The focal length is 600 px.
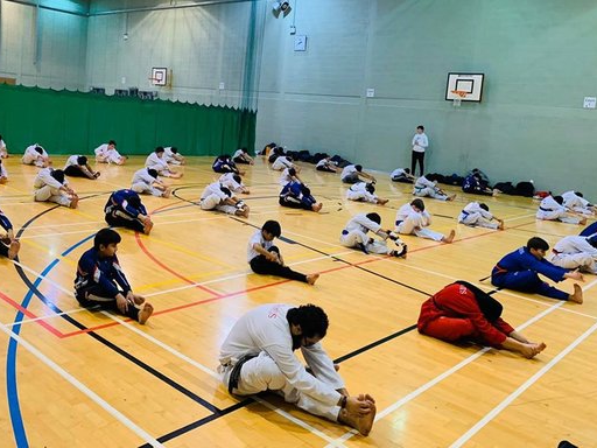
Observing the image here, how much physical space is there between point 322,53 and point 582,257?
70.4ft

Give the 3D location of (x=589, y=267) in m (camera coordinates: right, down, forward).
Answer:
(5.45, 0.82, 11.41)

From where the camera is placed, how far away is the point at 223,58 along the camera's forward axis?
33285mm

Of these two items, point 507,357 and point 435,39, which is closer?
point 507,357

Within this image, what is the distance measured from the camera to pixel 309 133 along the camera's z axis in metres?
31.4

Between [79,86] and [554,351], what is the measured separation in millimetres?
38921

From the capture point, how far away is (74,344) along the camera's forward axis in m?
5.80

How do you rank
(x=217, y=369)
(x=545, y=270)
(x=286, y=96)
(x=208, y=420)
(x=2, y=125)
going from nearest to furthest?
(x=208, y=420) < (x=217, y=369) < (x=545, y=270) < (x=2, y=125) < (x=286, y=96)

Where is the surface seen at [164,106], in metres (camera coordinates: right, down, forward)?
(-6.06, -5.31, 26.95)

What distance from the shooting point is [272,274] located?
9.09 m

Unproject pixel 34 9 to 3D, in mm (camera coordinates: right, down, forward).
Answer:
(-16396, -13285, 36630)

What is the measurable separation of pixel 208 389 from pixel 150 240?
19.4ft

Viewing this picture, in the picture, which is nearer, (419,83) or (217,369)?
(217,369)

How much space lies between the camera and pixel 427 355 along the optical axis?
653 cm

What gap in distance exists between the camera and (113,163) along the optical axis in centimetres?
2265

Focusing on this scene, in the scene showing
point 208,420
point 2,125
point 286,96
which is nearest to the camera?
point 208,420

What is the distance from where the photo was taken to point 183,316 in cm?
694

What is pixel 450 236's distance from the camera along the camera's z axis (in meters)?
13.1

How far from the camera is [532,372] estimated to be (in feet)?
20.8

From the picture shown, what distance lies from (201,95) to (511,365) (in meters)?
30.5

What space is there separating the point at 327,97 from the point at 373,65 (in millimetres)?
3105

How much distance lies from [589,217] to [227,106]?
743 inches

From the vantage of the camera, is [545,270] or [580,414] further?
[545,270]
